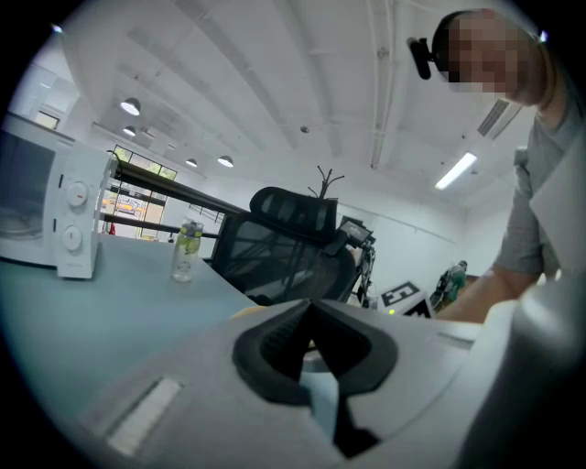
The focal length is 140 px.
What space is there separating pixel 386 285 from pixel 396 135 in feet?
11.583

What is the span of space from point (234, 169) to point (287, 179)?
8.997 ft

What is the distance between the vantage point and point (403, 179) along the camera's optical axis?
319.5cm

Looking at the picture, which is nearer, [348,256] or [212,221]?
[348,256]

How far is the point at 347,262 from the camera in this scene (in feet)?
1.337

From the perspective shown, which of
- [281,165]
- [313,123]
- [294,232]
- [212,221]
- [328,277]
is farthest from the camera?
[212,221]

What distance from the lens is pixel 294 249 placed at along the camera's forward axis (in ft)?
1.527

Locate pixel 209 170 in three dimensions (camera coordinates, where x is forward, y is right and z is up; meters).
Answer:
(5.837, -4.542, 3.069)

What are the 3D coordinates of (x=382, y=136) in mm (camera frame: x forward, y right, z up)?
(2333, 1740, 2026)

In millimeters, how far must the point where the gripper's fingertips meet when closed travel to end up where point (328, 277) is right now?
318

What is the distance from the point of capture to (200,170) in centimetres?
563.0

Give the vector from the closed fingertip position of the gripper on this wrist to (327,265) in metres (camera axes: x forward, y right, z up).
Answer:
(0.309, 0.077, -0.050)

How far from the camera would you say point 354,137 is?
292.0cm

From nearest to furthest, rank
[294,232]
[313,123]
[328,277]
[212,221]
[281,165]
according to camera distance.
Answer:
[328,277], [294,232], [313,123], [281,165], [212,221]

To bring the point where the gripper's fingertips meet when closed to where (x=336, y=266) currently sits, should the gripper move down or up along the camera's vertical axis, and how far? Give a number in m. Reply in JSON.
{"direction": "down", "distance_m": 0.051}

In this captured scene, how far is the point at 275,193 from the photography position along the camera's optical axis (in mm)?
547

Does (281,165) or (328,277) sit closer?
(328,277)

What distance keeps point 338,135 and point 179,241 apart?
398.6cm

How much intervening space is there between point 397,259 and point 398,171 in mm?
2427

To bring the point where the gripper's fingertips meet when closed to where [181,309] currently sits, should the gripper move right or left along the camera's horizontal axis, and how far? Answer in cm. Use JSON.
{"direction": "left", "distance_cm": 26.5}

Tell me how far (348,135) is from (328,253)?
3704mm

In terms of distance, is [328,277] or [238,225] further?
[238,225]

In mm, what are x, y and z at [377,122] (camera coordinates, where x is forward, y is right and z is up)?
(2132, 1565, 2226)

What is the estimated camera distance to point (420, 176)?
9.398 ft

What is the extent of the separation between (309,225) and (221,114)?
5068 millimetres

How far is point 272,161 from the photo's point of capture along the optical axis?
15.265 ft

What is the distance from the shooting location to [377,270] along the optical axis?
10.555 feet
